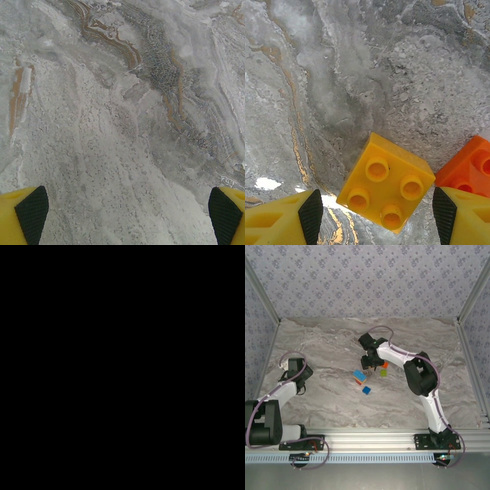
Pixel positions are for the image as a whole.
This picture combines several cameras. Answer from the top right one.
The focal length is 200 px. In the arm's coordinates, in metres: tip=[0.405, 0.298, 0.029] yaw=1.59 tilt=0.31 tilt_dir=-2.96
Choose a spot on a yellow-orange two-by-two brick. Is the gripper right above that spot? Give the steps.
Yellow-orange two-by-two brick: at (385, 187)
Where the gripper would land: (377, 198)
Gap right in the image ≈ 0.004 m
Gap up in the image ≈ 0.010 m
Image right, in the arm's axes = (cos(yaw), sin(yaw)) = (cos(1.59), sin(1.59)) = (-0.019, 1.000)
Image up, in the arm's axes = (-sin(yaw), cos(yaw)) = (-1.000, -0.019)
Move = gap right × image right + gap up × image up = 0.004 × (-0.019, 1.000) + 0.010 × (-1.000, -0.019) = (-0.010, 0.004) m
Goal = tip + move = (0.405, 0.298) + (-0.010, 0.004) = (0.395, 0.302) m
Distance to move = √((-0.010)² + 0.004²) = 0.011 m
Lined up (within 0.02 m)? 0.011 < 0.02, so yes
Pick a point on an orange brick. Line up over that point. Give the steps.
Orange brick: at (489, 169)
Where the gripper would land: (377, 198)
Gap right in the image ≈ 0.050 m
Gap up in the image ≈ 0.014 m
Image right, in the arm's axes = (cos(yaw), sin(yaw)) = (cos(1.59), sin(1.59)) = (-0.019, 1.000)
Image up, in the arm's axes = (-sin(yaw), cos(yaw)) = (-1.000, -0.019)
Move = gap right × image right + gap up × image up = 0.050 × (-0.019, 1.000) + 0.014 × (-1.000, -0.019) = (-0.015, 0.050) m
Goal = tip + move = (0.405, 0.298) + (-0.015, 0.050) = (0.390, 0.348) m
Distance to move = √((-0.015)² + 0.050²) = 0.052 m
Lined up before the move (within 0.02 m)? 0.052 ≥ 0.02, so no
